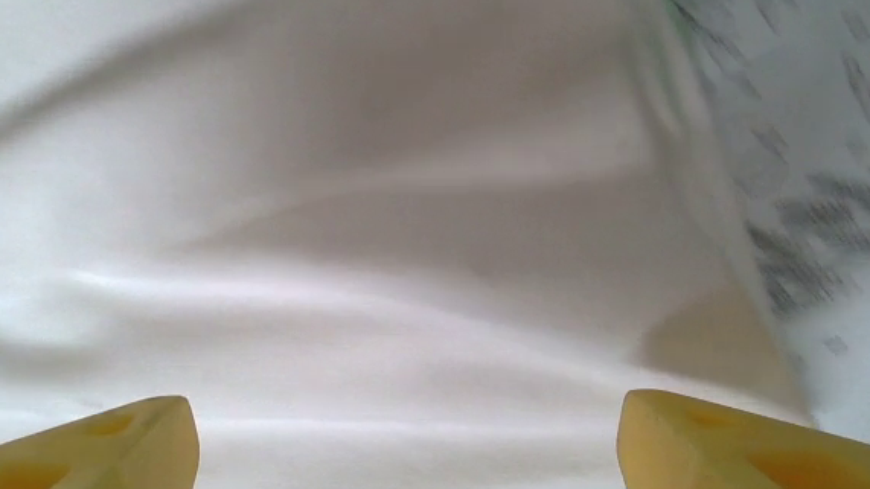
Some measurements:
Does the white cloth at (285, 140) sit on the left-hand side of the gripper in this picture? yes
From the tips of the fingers, how far forward along the approach axis is the white cloth? (Unit: m) 0.060 m
I'd like to know the vertical offset, gripper frame, from my fingers' line to the white cloth. (Unit: m) up: 0.025 m
